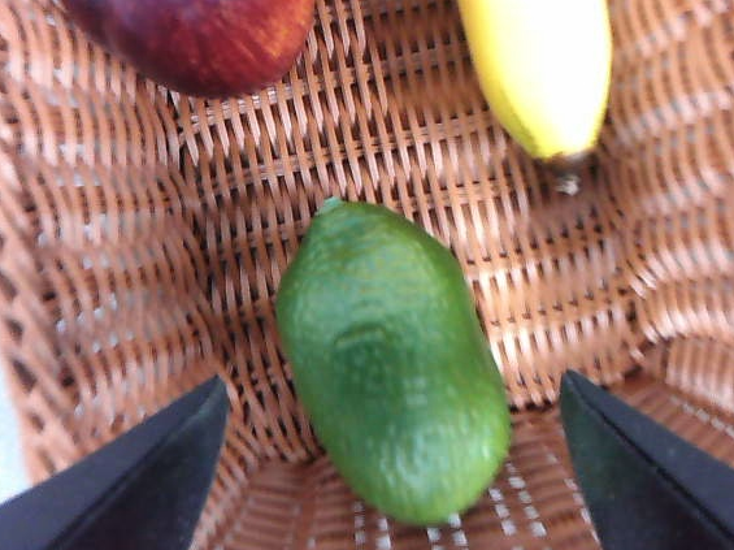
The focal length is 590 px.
Along the gripper's pointing direction, how far is the fingertip plane from the yellow banana at 535,34? Roughly is fine.

Looking down the gripper's axis, the fingertips are behind the yellow banana at 535,34 by 0.06 meters.

how much the gripper must go left-right, up-down and front-back for touching the dark red apple at 185,8? Roughly is fine.

For the tool tip to get to the dark red apple at 185,8, move it 0.05 meters to the left, 0.08 meters up and 0.05 meters forward.

Ignoring left-right and up-down, how far ahead of the fingers along the tool axis is the wicker basket at 698,263? Roughly is fine.

Moving straight along its axis, the tool tip reaches the level of the wicker basket at 698,263 after 0.05 meters.

Tell me the sideways offset of the wicker basket at 698,263 relative to the end effector. Roughly is fine.

I need to move sideways to line up with the wicker basket at 698,263, and the move is 0.08 meters to the right.

Determine the left-right offset of the yellow banana at 535,34 from the fingertips. Roughly is fine.

Seen from the wrist camera, the yellow banana at 535,34 is offset from the fingertips by 0.04 meters to the right.

